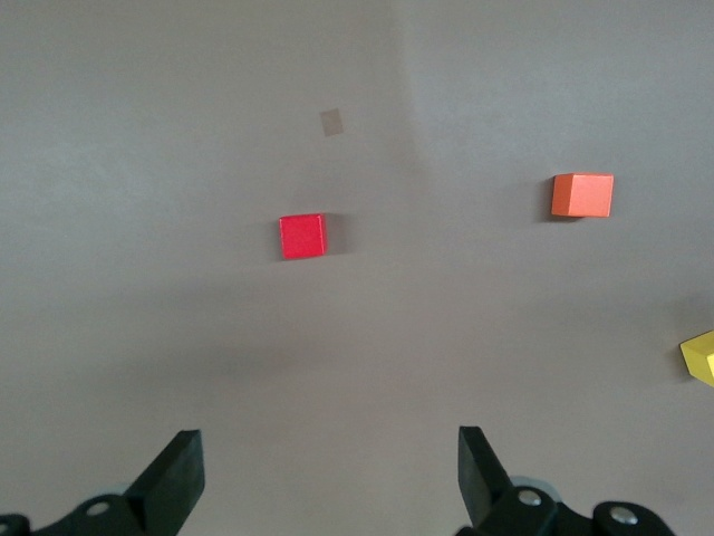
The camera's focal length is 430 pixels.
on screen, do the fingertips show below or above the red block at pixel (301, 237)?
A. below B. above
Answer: A. below
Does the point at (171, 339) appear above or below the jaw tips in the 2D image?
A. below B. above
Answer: B. above
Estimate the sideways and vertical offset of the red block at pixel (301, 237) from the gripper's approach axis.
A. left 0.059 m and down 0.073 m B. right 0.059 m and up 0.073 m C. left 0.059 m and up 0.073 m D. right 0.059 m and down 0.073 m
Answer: C. left 0.059 m and up 0.073 m
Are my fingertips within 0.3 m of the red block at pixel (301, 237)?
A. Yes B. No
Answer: B. No
